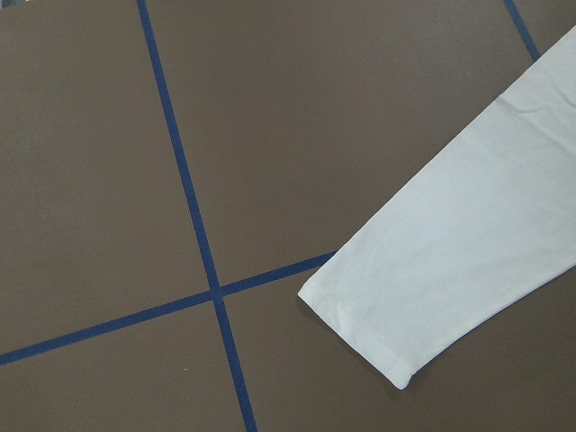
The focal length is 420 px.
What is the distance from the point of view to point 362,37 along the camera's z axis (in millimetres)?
466

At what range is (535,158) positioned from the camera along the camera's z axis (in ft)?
1.402

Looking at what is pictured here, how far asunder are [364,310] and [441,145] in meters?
0.189

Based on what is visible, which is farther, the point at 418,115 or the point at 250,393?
the point at 418,115

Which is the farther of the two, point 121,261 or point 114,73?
point 114,73

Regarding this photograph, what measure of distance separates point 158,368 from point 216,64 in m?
0.324

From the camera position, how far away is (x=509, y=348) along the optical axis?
1.272 feet

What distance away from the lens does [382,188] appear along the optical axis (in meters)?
0.427

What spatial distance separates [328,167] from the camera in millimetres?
434

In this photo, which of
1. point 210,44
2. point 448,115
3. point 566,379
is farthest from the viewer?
point 210,44

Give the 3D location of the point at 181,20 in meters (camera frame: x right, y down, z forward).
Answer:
(-0.123, -0.227, 0.479)

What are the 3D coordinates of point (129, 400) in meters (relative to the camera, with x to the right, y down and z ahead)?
(-0.148, 0.170, 0.389)

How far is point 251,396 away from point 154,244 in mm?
175

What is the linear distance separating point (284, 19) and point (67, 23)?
0.252m

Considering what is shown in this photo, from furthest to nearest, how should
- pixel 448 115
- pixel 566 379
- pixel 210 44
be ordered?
pixel 210 44, pixel 448 115, pixel 566 379

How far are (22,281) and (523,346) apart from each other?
48.9 centimetres

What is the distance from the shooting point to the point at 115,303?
410 millimetres

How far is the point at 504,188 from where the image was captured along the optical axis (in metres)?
0.421

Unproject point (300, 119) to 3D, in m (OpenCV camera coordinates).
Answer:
(0.012, -0.106, 0.447)

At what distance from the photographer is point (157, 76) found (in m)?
0.465

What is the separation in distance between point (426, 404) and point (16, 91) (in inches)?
21.15

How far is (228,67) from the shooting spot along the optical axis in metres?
0.464
